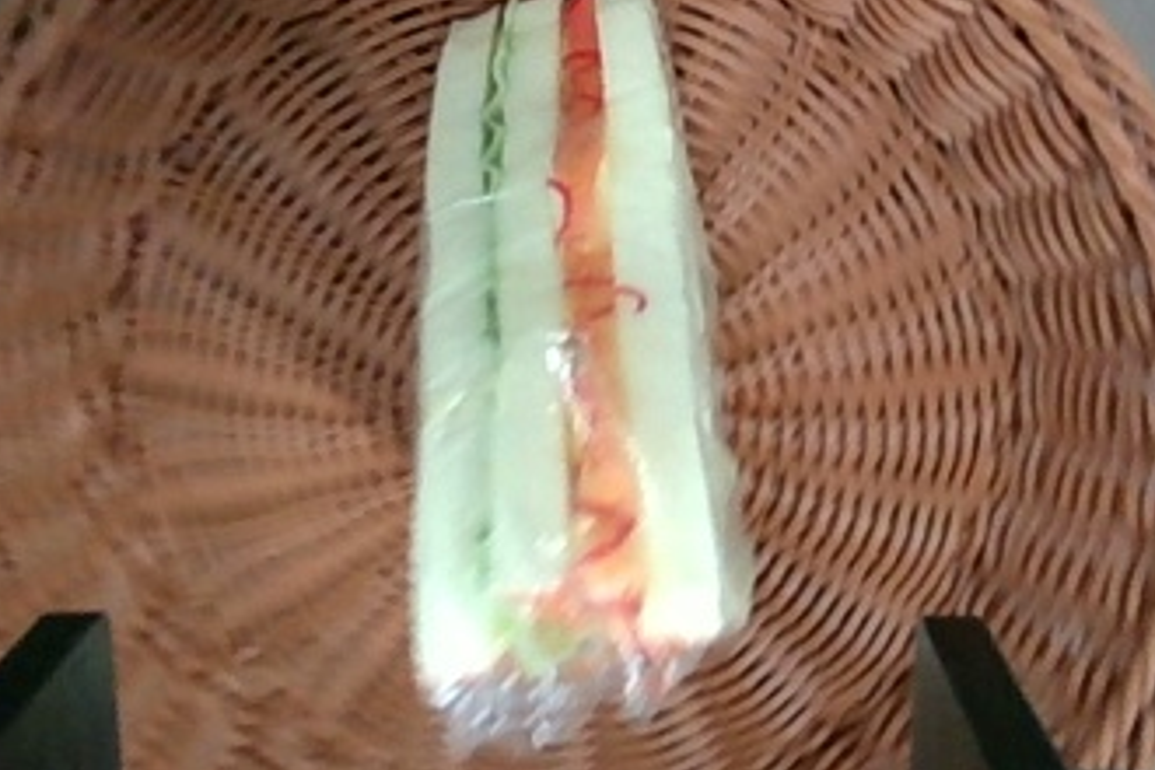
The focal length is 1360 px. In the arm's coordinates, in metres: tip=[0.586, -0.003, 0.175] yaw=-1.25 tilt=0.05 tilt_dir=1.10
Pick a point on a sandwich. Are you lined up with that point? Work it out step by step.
Sandwich: at (565, 362)
Going straight down, the gripper lands at: (559, 478)
Offset right in the image ≈ 0.000 m
Offset up in the image ≈ 0.016 m
Image right, in the arm's axes = (cos(yaw), sin(yaw)) = (cos(-1.25), sin(-1.25)) = (0.315, -0.949)
Image up, in the arm's axes = (-sin(yaw), cos(yaw)) = (0.949, 0.315)
Move = offset right × image right + offset up × image up = 0.000 × (0.315, -0.949) + 0.016 × (0.949, 0.315) = (0.015, 0.005) m
Goal = tip + move = (0.586, -0.003) + (0.015, 0.005) = (0.601, 0.002) m
Distance to move = √(0.015² + 0.005²) = 0.016 m
Lined up (within 0.02 m)? 0.016 < 0.02, so yes
